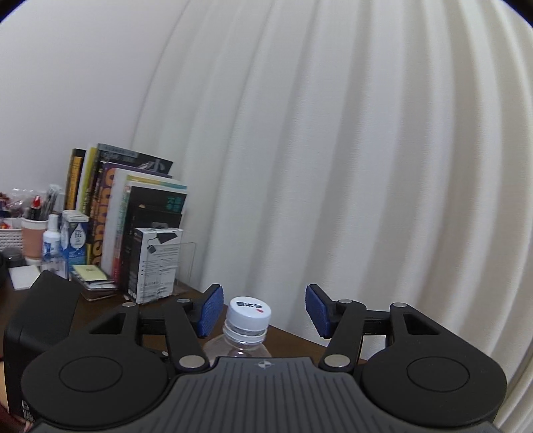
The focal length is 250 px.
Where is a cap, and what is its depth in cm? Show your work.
Pixel: (247, 313)
Endpoints: (227, 308), (269, 319)
Size in pixels = sqrt((269 - 227)^2 + (319 - 308)^2) = 43 px
True size: about 2.9 cm
Depth = focal length * true size / size in pixels = 250 * 2.9 / 43 = 16.9 cm
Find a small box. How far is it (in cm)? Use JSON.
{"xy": [156, 247], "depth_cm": 43.3}
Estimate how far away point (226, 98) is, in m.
0.57
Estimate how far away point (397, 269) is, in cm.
45.8
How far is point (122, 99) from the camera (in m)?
0.64
